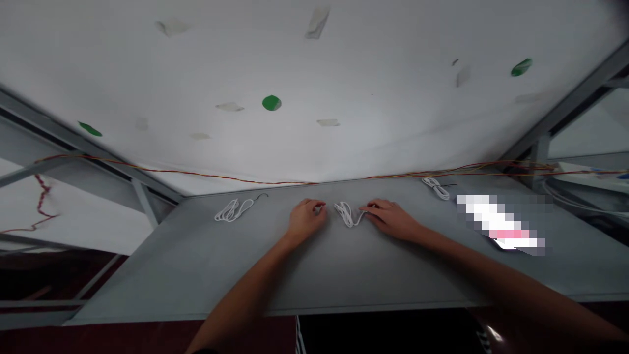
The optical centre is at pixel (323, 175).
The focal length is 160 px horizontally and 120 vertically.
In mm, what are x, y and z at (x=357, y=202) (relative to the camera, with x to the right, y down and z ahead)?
(101, 109, 471)

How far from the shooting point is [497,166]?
52.2 centimetres

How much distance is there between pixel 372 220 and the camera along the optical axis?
392mm

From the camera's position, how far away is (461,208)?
0.40m

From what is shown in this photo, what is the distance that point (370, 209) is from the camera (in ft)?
1.27

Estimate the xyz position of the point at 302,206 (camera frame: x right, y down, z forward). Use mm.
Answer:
(-50, 99, 372)

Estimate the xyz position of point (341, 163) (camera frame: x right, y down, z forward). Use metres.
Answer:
(0.059, -0.050, 0.510)

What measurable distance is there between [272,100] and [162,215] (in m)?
0.65

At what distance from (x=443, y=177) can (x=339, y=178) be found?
1.063 ft

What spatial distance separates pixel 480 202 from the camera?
50.9 centimetres

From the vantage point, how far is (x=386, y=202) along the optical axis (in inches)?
15.47

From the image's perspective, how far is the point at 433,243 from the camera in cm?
30.0

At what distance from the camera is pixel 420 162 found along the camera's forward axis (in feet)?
1.63

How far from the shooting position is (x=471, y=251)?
28.3 cm
